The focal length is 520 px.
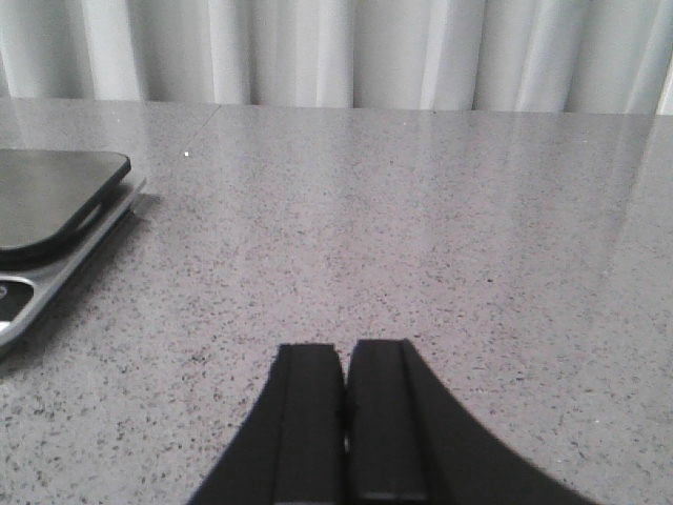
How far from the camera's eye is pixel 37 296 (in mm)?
241

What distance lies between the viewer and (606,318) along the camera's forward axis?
0.894 ft

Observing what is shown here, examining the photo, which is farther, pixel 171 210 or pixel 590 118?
pixel 590 118

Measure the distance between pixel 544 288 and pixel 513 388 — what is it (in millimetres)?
91

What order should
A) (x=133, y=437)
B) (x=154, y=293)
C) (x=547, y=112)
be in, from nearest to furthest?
(x=133, y=437)
(x=154, y=293)
(x=547, y=112)

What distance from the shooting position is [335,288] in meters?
0.291

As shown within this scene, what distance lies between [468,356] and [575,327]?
64mm

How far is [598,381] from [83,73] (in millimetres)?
689

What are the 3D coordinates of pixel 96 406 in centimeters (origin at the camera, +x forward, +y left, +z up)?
(20.9, 9.5, -6.7)

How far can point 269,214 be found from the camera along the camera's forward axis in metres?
0.377

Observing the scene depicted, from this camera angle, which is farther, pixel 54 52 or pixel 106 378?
pixel 54 52

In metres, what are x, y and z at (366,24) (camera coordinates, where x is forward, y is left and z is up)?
(0.654, -0.042, 0.271)

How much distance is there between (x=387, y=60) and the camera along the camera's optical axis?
0.673 meters

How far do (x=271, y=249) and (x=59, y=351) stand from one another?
133mm

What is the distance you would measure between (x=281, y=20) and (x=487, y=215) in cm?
41.6

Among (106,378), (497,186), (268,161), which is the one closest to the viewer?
(106,378)

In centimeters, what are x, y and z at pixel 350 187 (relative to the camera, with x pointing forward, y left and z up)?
(42.7, -1.4, 4.3)

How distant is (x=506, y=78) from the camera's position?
667 millimetres

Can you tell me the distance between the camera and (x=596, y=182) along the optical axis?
1.481ft

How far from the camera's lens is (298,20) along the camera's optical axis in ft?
2.138

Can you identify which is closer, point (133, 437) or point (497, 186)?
point (133, 437)

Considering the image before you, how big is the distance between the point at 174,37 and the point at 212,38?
0.186ft

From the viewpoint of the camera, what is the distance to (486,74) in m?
0.672
